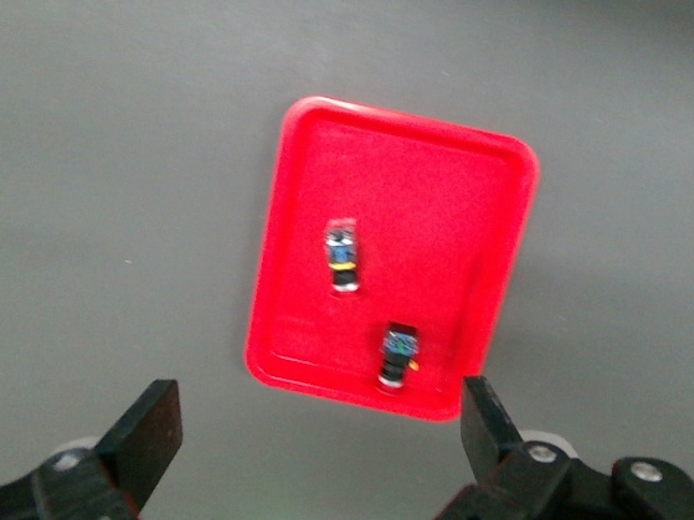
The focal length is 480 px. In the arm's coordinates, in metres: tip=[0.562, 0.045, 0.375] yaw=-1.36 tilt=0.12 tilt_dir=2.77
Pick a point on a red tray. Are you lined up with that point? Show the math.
Red tray: at (448, 196)
Going straight down, the gripper lands at: (365, 220)
Error right in the image: about 0.091 m
Error up in the image: about 0.025 m
Image right, in the arm's axes = (cos(yaw), sin(yaw)) = (cos(-1.36), sin(-1.36)) = (0.209, -0.978)
Image up, in the arm's axes = (-sin(yaw), cos(yaw)) = (0.978, 0.209)
Move = error right * image right + error up * image up = 0.091 * (0.209, -0.978) + 0.025 * (0.978, 0.209) = (0.043, -0.084) m
New position = tip + move = (0.562, 0.045) + (0.043, -0.084) = (0.605, -0.039) m
Distance to move = sqrt(0.043^2 + (-0.084)^2) = 0.094 m
Lined up (within 0.02 m)? 0.094 >= 0.02, so no
